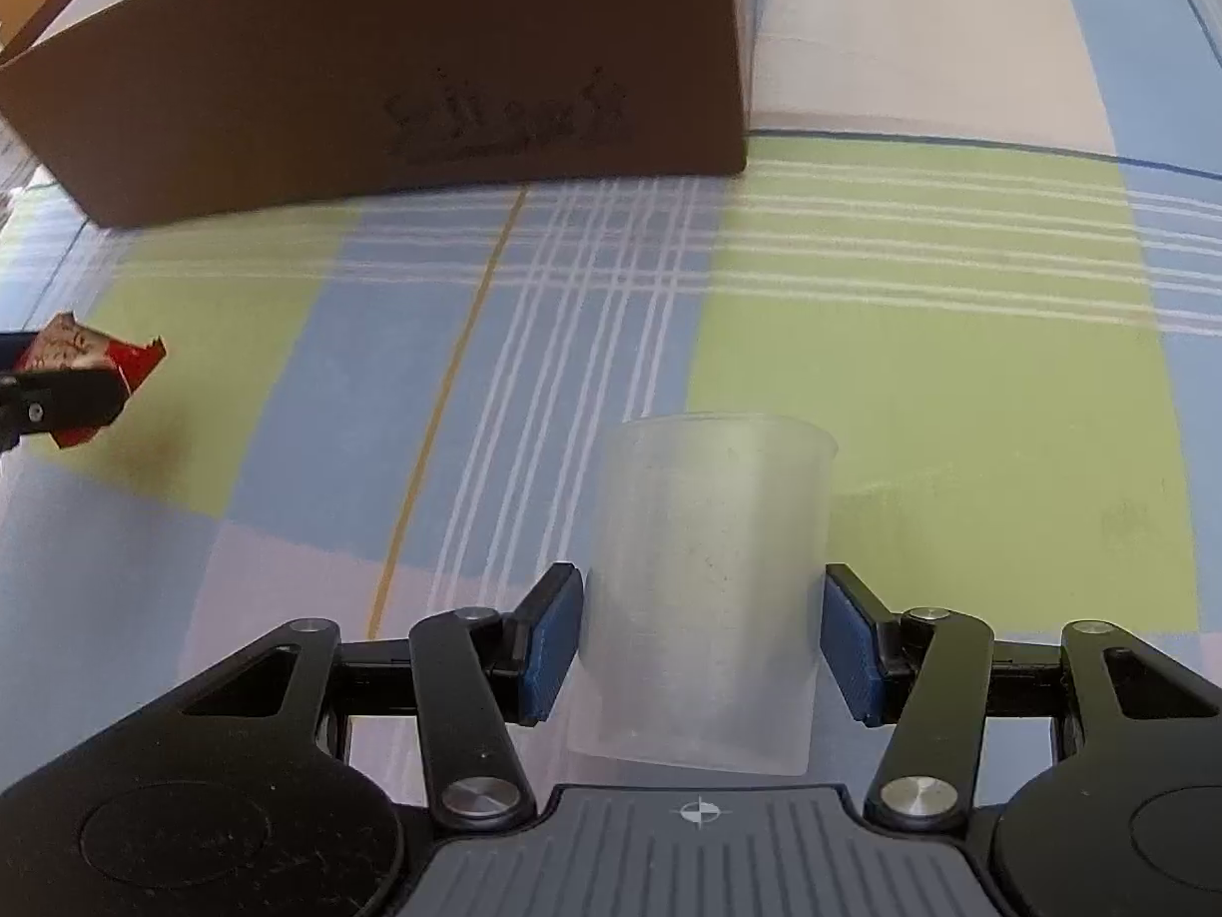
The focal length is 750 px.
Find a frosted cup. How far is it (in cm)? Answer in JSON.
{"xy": [705, 601], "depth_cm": 12.2}
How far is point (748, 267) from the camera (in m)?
0.233
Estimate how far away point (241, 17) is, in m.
0.186
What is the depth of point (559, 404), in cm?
21.6
